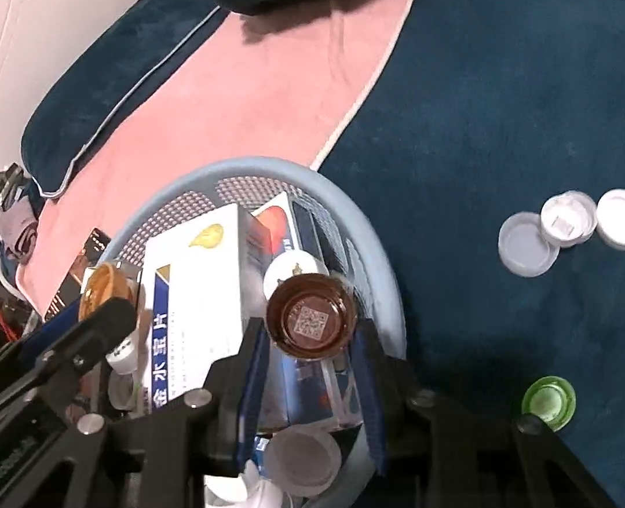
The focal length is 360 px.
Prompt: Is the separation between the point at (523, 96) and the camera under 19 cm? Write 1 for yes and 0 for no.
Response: 0

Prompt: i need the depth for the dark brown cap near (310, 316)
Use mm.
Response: 133 mm.

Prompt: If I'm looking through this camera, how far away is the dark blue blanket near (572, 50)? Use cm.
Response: 23.3 cm.

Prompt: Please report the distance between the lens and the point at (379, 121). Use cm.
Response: 30.4 cm.

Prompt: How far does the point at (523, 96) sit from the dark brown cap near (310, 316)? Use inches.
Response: 10.4 in.

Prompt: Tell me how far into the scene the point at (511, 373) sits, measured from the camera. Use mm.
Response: 168 mm.

